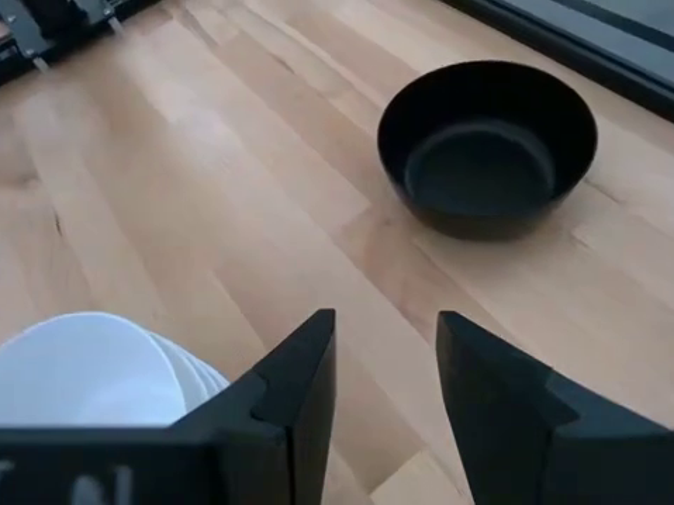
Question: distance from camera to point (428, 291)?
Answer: The depth is 0.342 m.

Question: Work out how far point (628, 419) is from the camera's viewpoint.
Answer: Depth: 0.059 m.

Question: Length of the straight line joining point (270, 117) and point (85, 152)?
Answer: Around 0.214 m, point to point.

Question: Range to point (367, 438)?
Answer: 0.296 m, roughly.

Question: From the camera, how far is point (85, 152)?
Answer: The depth is 0.511 m.

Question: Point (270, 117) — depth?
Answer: About 0.481 m.

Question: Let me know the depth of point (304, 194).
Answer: 0.417 m, roughly.

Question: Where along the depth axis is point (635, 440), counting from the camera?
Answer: It's 0.044 m away.

